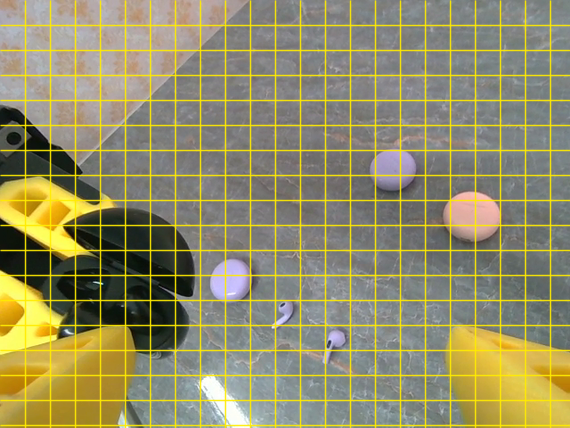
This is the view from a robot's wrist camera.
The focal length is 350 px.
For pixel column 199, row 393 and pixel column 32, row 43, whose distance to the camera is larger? Pixel column 32, row 43
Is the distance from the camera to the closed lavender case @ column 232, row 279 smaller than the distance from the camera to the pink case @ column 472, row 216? No
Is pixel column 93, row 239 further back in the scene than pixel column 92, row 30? No
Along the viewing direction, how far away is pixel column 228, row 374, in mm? 355 mm
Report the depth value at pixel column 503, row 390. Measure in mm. 71 mm
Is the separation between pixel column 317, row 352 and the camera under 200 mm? No
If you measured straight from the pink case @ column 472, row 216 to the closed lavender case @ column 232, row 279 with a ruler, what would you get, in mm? 253 mm
